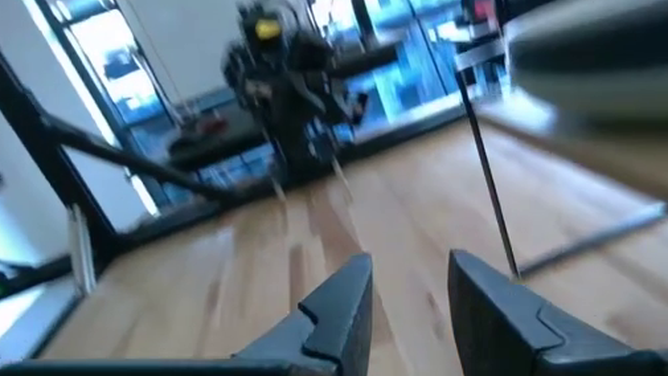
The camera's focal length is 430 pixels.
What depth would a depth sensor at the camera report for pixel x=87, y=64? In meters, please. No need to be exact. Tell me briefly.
The camera depth at pixel x=87, y=64 is 3.37 m.
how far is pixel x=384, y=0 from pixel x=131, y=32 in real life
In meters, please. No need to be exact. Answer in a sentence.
The segment joining pixel x=131, y=32 and pixel x=384, y=0 has a length of 1.75 m.
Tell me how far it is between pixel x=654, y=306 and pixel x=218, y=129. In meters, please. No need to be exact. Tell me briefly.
Pixel x=654, y=306 and pixel x=218, y=129 sit about 1.05 m from each other.
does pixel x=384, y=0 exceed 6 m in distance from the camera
No
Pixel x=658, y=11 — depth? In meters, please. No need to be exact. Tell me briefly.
The camera depth at pixel x=658, y=11 is 0.14 m.
